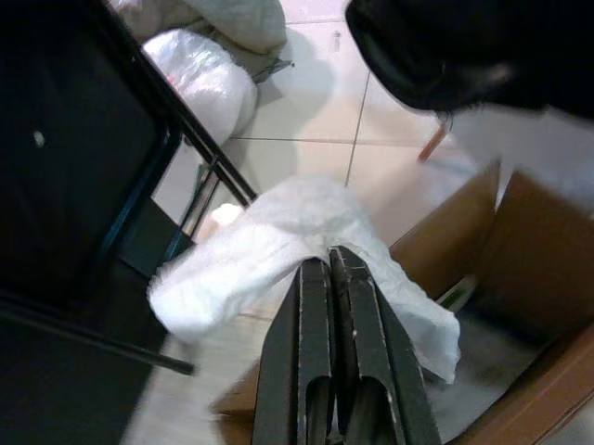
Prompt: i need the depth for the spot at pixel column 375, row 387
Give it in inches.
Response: approximately 2.6 in

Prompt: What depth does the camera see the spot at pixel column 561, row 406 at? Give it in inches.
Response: approximately 14.6 in

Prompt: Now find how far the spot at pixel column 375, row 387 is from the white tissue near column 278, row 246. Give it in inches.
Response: approximately 2.1 in

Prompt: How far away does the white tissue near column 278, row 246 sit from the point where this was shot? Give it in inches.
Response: approximately 4.4 in

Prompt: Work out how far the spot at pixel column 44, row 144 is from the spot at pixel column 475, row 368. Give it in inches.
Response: approximately 27.6 in

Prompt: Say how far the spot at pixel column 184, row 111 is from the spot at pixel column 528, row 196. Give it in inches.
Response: approximately 22.3 in

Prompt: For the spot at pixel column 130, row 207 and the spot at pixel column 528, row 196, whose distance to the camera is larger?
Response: the spot at pixel column 130, row 207

